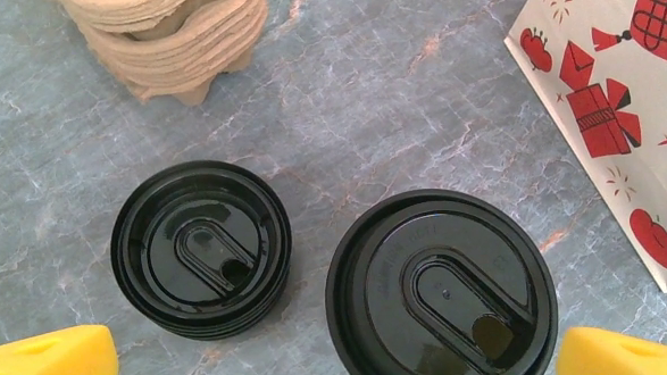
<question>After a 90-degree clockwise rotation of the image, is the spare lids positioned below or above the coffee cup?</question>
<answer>above</answer>
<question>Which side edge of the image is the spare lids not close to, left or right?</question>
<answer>right</answer>
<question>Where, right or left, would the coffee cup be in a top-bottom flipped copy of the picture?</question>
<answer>right</answer>
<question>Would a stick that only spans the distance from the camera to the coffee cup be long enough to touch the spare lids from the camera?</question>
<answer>no</answer>
